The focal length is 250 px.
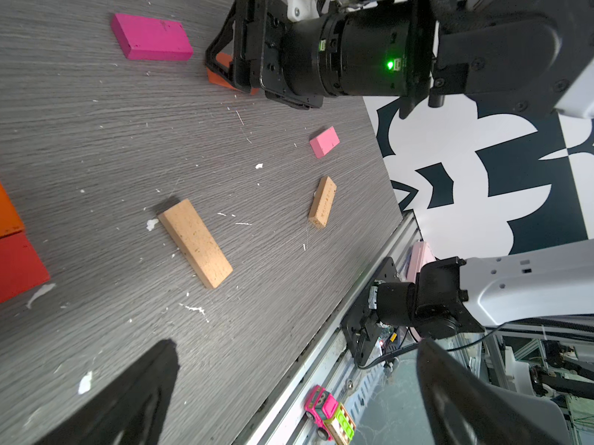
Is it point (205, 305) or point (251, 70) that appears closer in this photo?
point (251, 70)

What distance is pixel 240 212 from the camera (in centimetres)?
27.0

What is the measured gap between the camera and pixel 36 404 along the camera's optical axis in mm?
143

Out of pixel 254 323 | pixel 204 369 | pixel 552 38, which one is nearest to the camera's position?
pixel 552 38

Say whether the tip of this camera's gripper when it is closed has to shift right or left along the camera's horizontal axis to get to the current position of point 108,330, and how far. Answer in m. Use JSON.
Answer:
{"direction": "left", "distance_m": 0.129}

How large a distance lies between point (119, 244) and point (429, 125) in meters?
0.623

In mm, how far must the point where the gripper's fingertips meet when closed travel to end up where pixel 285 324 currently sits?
203

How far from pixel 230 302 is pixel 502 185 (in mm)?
591

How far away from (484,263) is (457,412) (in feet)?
1.004

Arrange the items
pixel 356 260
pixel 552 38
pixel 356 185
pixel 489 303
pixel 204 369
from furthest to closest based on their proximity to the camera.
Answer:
pixel 356 185, pixel 356 260, pixel 489 303, pixel 204 369, pixel 552 38

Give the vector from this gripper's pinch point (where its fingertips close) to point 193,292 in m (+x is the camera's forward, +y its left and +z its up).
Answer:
(0.122, 0.089, -0.010)

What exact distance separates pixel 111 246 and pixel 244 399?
17.4 centimetres

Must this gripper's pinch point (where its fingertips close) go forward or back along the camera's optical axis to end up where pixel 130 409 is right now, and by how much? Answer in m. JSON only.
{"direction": "back", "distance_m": 0.025}

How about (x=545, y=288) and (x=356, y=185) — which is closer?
(x=545, y=288)

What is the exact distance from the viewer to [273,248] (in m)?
0.296

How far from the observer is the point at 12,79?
15.4cm

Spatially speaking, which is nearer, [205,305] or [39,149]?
[39,149]

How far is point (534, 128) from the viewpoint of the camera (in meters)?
0.474

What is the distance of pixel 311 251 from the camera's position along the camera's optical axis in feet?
1.131

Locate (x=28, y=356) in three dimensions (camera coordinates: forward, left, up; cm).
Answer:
(14.3, 15.6, -7.3)

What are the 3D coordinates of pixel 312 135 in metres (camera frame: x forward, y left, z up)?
(0.397, -0.025, 0.131)

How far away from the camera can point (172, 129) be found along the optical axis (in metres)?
0.227

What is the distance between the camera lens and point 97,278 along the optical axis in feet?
0.560

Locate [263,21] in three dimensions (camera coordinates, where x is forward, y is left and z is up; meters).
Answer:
(0.186, 0.026, 0.145)

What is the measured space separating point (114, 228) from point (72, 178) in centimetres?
4.1

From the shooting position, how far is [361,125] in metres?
0.535

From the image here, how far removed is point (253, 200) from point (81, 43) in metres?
0.189
